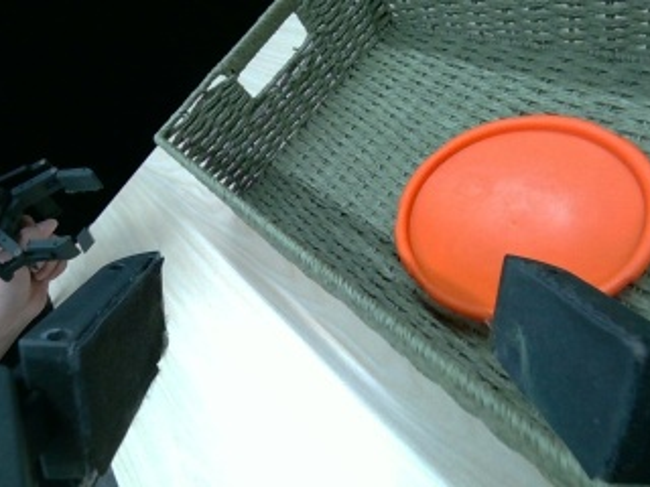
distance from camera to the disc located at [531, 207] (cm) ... 29.0
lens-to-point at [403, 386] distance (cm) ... 29.3
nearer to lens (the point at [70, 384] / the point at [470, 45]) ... point at [70, 384]
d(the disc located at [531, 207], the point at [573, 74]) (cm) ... 12.0
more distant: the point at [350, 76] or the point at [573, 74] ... point at [350, 76]
